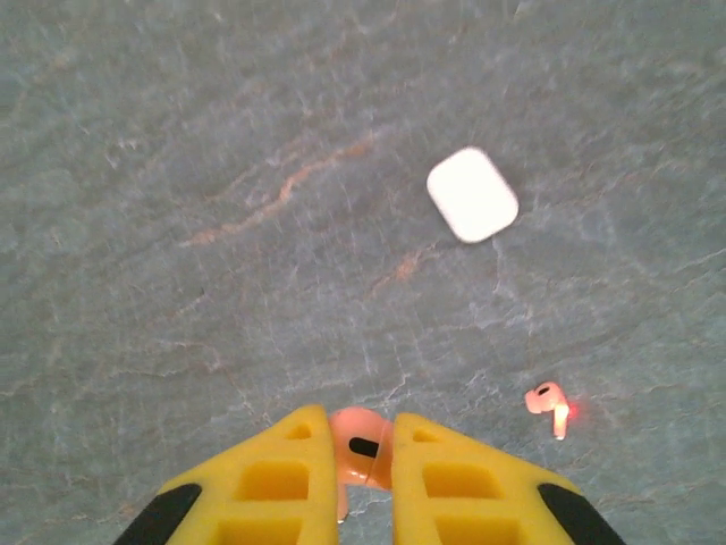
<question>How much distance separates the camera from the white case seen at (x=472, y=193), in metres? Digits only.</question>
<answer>0.282</answer>
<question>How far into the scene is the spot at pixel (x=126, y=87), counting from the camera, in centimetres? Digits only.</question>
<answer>41.0</answer>
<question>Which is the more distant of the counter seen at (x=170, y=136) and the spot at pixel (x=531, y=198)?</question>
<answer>counter seen at (x=170, y=136)</answer>
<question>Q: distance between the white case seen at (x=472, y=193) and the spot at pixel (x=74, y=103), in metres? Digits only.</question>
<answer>0.395</answer>
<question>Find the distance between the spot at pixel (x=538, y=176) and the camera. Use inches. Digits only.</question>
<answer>11.5</answer>
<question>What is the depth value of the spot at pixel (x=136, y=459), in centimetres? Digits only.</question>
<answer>32.9</answer>
